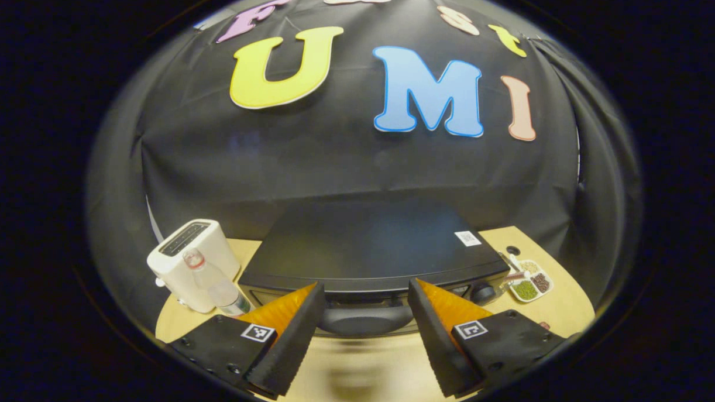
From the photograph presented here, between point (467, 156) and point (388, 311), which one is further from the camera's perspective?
point (467, 156)

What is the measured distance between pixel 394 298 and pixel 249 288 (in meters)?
0.16

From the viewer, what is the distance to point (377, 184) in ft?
1.56

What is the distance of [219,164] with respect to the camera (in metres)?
0.41

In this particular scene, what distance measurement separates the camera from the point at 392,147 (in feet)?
1.43

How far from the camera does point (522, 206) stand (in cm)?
54.1

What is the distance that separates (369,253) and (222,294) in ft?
0.75

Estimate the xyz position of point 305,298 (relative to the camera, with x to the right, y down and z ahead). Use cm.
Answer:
(-3.7, 7.7, 11.0)

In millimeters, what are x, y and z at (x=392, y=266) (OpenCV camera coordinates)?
(38, 82, 193)

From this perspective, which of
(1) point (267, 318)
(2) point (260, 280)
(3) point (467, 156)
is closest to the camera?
(1) point (267, 318)

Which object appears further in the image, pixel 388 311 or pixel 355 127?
pixel 355 127

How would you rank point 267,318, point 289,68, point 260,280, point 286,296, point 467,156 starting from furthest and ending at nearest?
point 467,156, point 289,68, point 260,280, point 286,296, point 267,318

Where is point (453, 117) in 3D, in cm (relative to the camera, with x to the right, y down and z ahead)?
(25.7, -25.6, 41.1)

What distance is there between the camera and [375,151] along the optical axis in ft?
1.44

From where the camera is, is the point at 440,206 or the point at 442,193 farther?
the point at 442,193

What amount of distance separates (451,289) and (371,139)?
387 millimetres

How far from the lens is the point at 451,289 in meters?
0.16

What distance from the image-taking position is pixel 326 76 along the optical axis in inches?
13.88

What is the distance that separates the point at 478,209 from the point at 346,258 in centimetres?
52.9

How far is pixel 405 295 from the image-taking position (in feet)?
0.52

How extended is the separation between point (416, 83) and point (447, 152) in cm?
22.6

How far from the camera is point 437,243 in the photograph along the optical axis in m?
0.23

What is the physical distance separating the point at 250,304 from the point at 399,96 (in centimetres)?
59.3
